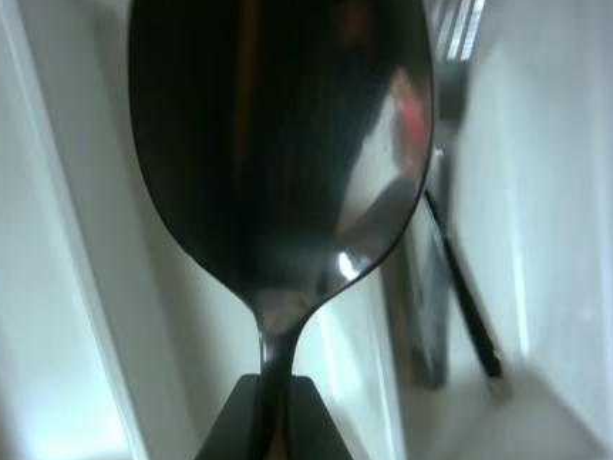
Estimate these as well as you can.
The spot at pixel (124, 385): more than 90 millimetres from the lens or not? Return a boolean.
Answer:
True
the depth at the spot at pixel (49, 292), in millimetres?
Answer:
202 millimetres
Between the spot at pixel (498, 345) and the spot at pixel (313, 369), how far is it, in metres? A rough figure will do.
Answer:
0.10 metres
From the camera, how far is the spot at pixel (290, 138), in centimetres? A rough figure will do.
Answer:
9 centimetres
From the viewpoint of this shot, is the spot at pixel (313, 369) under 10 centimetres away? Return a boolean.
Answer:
False
